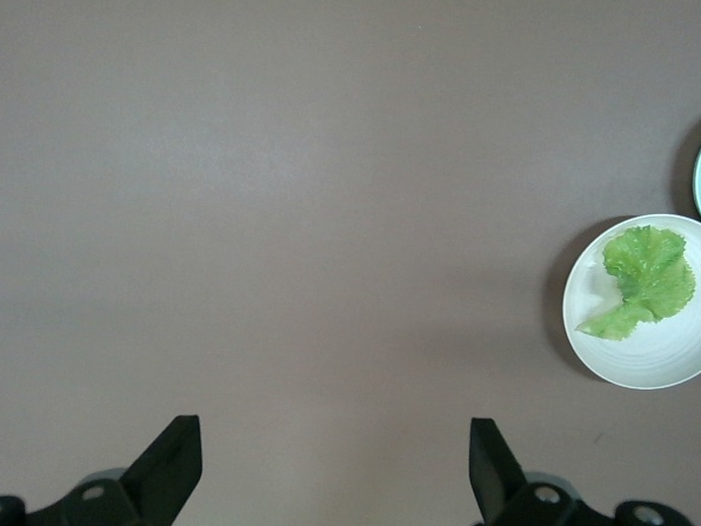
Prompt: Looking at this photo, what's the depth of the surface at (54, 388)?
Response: 0.646 m

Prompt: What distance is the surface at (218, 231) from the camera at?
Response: 0.605 m

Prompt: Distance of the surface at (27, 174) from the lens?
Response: 0.611 m

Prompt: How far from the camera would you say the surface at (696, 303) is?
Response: 0.571 m

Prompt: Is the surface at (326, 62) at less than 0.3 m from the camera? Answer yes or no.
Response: no

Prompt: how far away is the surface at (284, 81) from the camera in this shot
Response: 0.577 m

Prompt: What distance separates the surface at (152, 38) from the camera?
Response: 0.580 m

